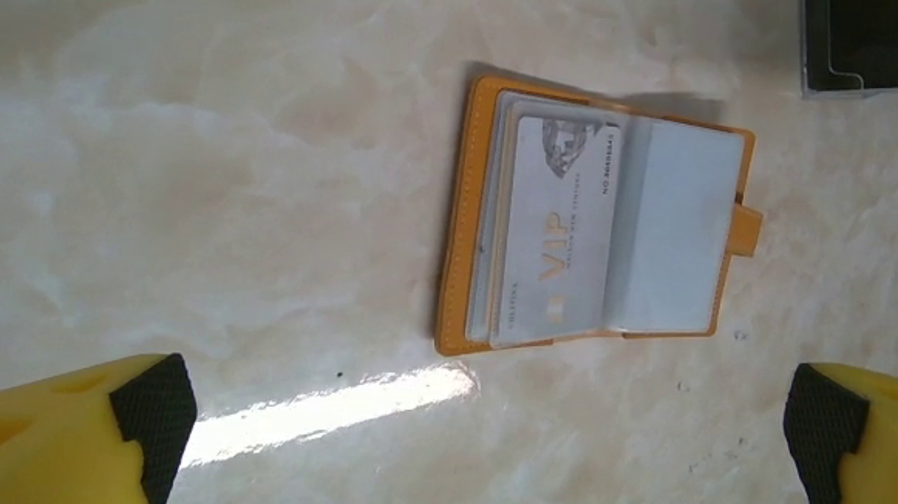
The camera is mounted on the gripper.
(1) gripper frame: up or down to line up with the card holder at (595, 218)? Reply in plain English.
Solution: You'd move down.
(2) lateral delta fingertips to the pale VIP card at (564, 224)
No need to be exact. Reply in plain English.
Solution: Approximately 30 millimetres right.
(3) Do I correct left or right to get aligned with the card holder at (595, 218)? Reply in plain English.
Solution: right
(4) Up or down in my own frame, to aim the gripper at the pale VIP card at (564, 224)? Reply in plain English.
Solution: It's down.
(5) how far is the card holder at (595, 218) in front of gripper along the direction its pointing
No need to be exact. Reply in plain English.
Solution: About 148 millimetres, forward only.
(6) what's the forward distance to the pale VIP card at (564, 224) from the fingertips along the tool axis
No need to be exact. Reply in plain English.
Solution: Something like 139 millimetres.
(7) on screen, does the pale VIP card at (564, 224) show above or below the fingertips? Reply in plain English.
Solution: In the image, the pale VIP card at (564, 224) is above the fingertips.
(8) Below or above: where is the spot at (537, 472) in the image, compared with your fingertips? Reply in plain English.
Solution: In the image, the spot at (537, 472) is below the fingertips.
